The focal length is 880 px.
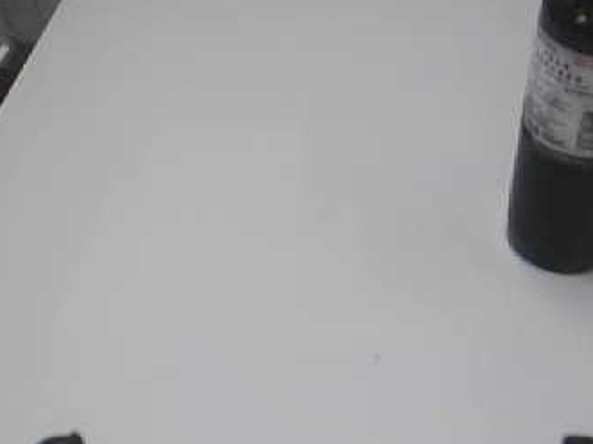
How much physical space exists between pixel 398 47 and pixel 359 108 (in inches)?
2.95

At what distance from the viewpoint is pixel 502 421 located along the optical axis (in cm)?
39.1

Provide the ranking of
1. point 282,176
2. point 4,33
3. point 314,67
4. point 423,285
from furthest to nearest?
point 4,33 > point 314,67 > point 282,176 > point 423,285

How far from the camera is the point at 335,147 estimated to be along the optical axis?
538mm

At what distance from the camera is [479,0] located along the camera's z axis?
653mm

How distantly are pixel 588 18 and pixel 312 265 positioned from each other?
184mm

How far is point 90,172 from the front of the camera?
1.746ft

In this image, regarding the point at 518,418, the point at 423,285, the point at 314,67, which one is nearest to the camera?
the point at 518,418

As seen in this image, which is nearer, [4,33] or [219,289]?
[219,289]

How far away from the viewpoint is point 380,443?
385 millimetres

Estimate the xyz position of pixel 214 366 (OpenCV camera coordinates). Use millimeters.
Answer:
(-40, 70, 421)

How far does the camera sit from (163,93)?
58.7 cm

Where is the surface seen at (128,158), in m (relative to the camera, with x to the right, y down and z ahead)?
(-0.103, -0.039, 0.540)

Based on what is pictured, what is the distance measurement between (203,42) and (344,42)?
10.0cm

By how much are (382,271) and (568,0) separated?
162 millimetres

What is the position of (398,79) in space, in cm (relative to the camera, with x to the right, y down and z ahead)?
(6.7, -9.4, 58.7)

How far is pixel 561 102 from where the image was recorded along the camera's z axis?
0.389 meters

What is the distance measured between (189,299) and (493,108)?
0.237m

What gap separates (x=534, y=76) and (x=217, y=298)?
18.9cm

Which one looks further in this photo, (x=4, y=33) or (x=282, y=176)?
(x=4, y=33)

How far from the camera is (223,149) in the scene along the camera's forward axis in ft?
1.778

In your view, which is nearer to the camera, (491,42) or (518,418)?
(518,418)

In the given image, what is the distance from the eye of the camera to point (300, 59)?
60.9 cm
